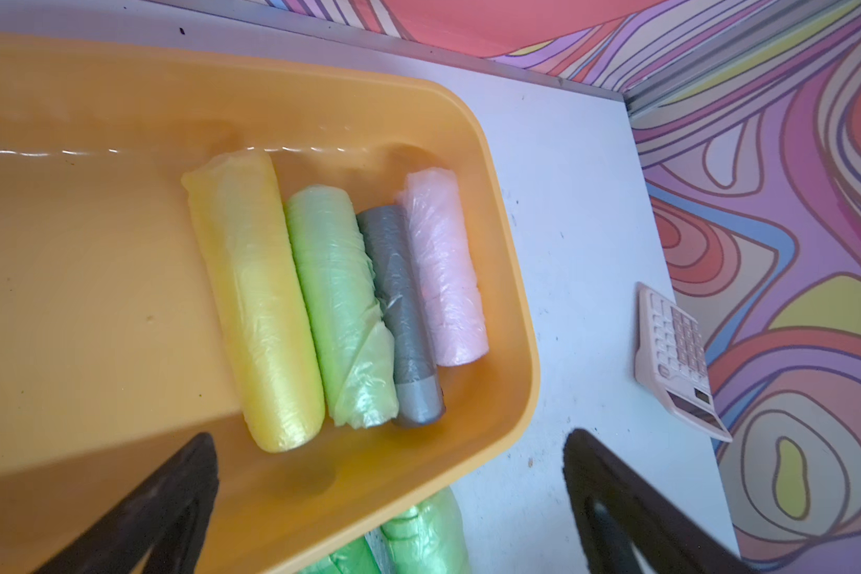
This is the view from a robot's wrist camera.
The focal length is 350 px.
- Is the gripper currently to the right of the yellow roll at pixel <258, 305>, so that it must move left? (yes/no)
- Yes.
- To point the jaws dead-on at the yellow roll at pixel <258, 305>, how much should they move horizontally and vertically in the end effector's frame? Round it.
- 0.07 m left and 0.03 m down.
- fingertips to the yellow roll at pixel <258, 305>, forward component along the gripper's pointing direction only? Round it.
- About 0.10 m.
